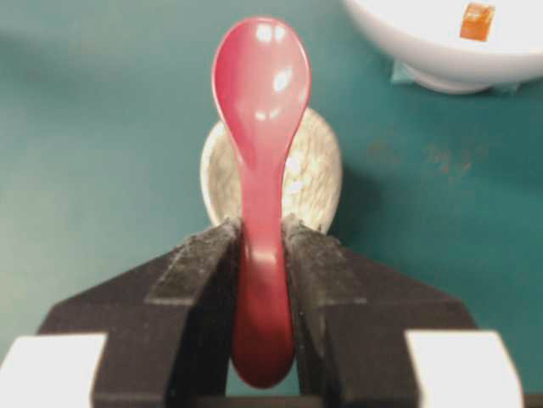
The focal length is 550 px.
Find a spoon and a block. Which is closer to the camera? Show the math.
Spoon: pixel (259, 170), depth: about 16.2 cm
Block: pixel (476, 22), depth: about 29.3 cm
Compare the depths: 16.2 < 29.3
Closer: spoon
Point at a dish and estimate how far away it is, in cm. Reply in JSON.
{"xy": [314, 170], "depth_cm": 26.4}
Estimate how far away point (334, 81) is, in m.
0.312
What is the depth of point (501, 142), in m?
0.285
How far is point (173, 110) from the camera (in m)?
0.307
